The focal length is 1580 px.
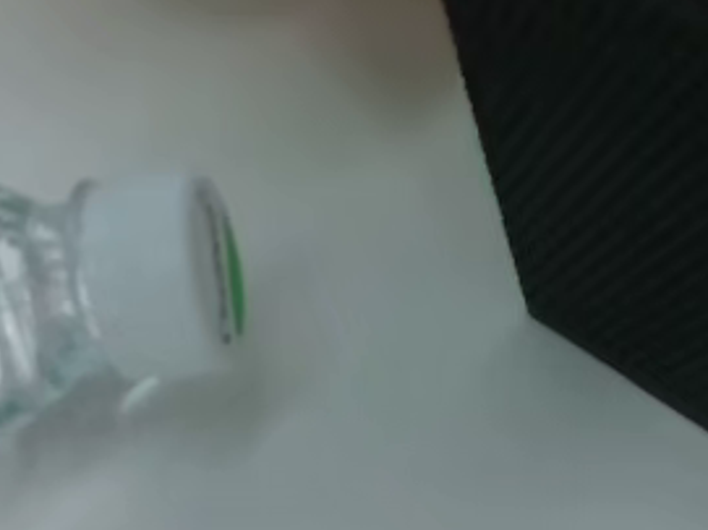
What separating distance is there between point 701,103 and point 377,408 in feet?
0.35

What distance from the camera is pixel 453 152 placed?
0.29 meters

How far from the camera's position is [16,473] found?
27.9cm

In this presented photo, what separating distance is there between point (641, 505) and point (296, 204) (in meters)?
0.09

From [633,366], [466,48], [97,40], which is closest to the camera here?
[466,48]

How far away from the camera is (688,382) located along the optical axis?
0.24 m

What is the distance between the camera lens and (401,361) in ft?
0.89

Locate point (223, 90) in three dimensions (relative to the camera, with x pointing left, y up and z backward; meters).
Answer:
(0.025, 0.034, -0.316)

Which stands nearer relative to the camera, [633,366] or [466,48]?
[466,48]

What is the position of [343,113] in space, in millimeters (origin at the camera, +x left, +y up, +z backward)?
(2, 29, -305)

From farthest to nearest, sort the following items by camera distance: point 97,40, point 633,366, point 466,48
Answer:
point 97,40, point 633,366, point 466,48

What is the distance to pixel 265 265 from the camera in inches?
11.43

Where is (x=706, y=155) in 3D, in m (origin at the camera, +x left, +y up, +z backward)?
(-0.041, 0.013, -0.183)

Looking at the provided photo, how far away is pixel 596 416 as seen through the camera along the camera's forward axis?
0.26m

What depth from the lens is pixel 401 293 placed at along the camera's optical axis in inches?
11.02

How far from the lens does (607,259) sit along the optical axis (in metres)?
0.23

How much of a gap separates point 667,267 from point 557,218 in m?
0.02

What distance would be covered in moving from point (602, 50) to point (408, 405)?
0.325 feet

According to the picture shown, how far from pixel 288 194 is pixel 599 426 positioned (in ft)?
0.26

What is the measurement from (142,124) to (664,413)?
12.2cm

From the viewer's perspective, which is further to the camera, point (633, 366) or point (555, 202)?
point (633, 366)

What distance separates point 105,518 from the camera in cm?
27.0
